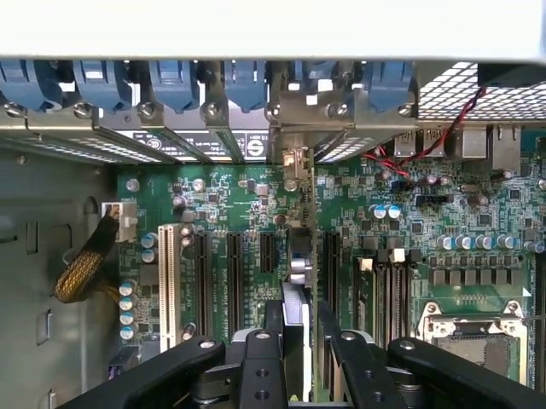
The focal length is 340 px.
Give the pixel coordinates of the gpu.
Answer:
(296, 256)

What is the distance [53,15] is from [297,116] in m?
0.067

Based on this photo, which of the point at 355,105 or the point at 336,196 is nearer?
the point at 355,105

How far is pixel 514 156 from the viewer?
19.0 cm

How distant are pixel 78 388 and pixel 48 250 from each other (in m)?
0.081

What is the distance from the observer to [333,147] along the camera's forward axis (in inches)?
5.44

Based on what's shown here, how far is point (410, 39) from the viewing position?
2.53 inches

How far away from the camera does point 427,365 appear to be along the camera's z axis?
0.090 meters

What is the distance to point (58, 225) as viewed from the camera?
0.165m

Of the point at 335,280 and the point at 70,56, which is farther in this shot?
the point at 335,280

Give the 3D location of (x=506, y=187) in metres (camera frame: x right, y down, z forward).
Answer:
(0.155, -0.014, 0.220)

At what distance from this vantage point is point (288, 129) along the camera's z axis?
0.114m

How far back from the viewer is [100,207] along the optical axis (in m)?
0.205

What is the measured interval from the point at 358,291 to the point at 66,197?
0.587 ft

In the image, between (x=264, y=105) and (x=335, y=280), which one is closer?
(x=264, y=105)

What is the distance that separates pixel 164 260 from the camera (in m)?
0.203

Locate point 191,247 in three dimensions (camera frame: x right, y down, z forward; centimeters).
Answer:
(-5.1, 2.5, 21.3)

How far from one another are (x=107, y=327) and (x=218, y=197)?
4.24 inches

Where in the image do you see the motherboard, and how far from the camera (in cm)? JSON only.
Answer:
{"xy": [223, 204], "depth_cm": 21.5}
